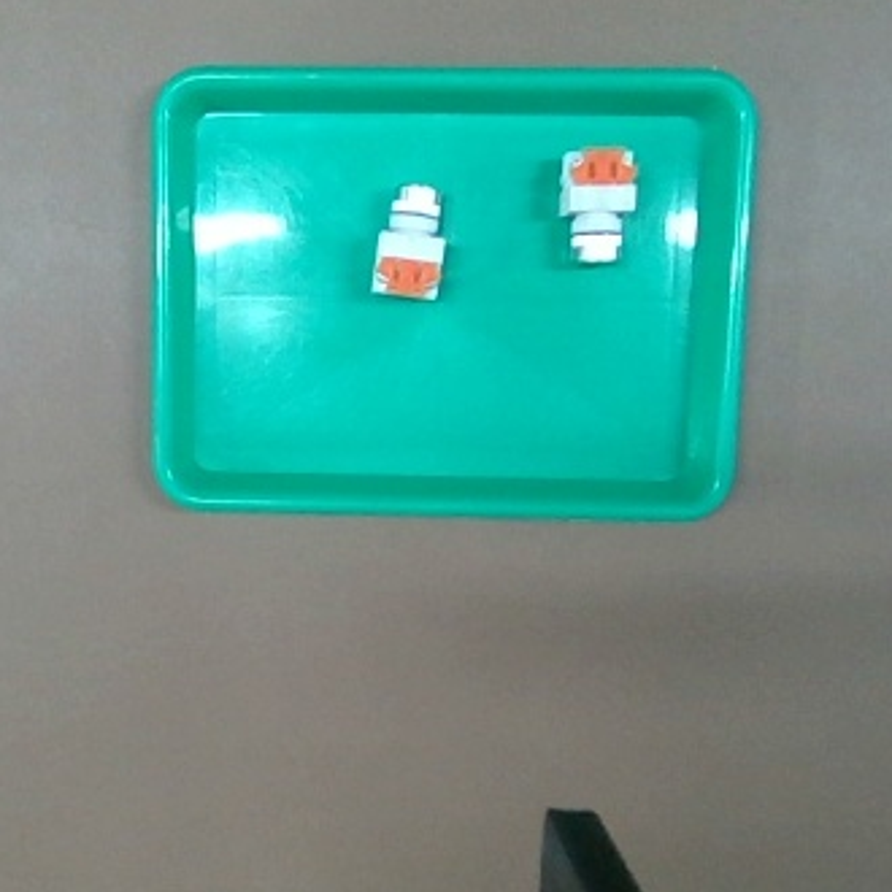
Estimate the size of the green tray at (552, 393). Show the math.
Real size ≈ 33.7 cm
Edge pixels: (158, 293), (744, 293)
Apparent size = 744 - 158 = 586 px
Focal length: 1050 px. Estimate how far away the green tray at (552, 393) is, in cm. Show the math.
Depth = focal length * real size / apparent size = 1050 * 33.7 / 586 = 60.4 cm
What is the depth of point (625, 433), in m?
0.63
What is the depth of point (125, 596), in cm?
65.6
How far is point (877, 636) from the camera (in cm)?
63.9
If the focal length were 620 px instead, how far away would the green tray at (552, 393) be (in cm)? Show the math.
Depth = focal length * real size / apparent size = 620 * 33.7 / 586 = 35.7 cm
